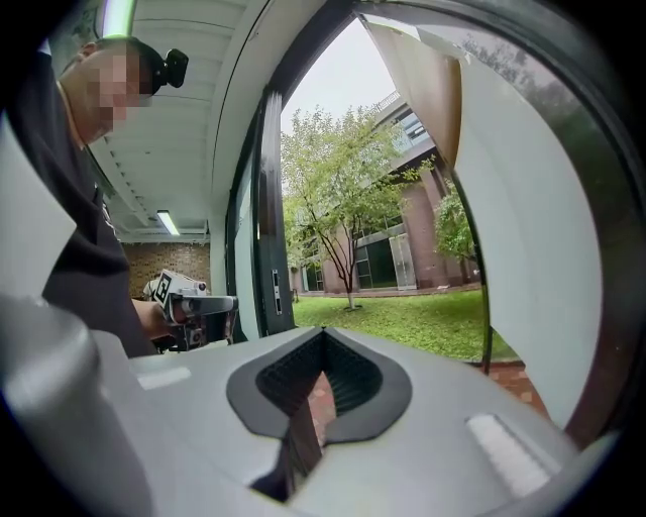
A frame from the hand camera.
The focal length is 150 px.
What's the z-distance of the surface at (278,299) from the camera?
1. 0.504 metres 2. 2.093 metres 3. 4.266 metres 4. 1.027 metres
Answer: 1
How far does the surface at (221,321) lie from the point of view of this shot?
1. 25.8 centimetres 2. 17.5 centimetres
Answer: 1
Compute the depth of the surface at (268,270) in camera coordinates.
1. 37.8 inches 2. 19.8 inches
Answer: 2
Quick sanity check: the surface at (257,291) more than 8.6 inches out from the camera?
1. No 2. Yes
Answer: 2
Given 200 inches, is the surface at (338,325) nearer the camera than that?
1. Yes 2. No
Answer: 1
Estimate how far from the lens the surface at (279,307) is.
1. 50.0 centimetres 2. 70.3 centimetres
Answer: 1
